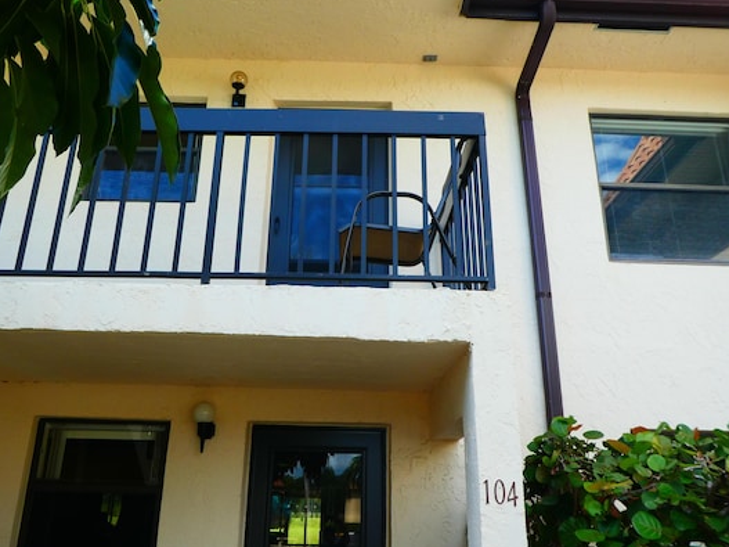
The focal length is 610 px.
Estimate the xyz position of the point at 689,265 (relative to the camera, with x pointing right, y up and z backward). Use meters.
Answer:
(2.30, 0.06, -4.38)

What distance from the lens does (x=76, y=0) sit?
61.1 inches

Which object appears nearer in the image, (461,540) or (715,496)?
(715,496)

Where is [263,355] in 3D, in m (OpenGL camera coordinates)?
(-0.52, -0.42, -3.10)

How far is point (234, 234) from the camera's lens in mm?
4327

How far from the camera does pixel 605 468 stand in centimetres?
285

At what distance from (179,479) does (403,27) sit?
354 cm

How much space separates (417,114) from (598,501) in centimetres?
204

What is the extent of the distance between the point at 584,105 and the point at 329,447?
3241 mm

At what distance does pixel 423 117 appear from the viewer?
3135 millimetres

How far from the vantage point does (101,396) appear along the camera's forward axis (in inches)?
156

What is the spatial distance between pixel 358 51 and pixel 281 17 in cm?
66

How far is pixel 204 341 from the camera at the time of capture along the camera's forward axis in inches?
113

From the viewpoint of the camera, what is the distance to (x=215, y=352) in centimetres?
307

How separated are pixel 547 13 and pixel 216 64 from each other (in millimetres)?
2511

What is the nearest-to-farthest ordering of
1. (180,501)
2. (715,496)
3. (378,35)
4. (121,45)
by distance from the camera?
(121,45)
(715,496)
(180,501)
(378,35)

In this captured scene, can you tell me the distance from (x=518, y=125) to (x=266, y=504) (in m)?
3.29

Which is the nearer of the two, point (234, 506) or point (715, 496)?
point (715, 496)

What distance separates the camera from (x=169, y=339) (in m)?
2.84

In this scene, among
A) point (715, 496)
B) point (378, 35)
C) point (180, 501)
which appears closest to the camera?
point (715, 496)

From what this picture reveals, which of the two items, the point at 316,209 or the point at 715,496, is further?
the point at 316,209

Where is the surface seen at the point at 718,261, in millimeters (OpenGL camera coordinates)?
(2562, 89, -4494)

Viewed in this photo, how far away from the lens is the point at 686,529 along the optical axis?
2.62 meters
